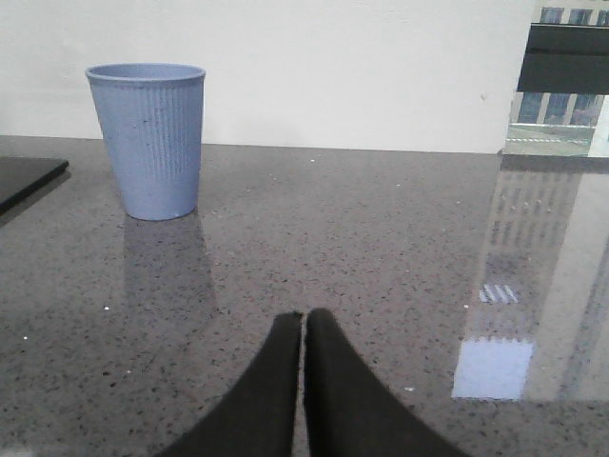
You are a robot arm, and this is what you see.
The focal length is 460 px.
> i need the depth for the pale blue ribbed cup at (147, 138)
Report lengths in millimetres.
326 millimetres.
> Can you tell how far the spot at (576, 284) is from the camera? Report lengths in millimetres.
304 millimetres.
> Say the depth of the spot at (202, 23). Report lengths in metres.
0.514 metres.
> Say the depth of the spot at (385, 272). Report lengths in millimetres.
306 millimetres.
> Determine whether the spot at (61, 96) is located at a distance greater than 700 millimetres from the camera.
No.
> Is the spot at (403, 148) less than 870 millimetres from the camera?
Yes.
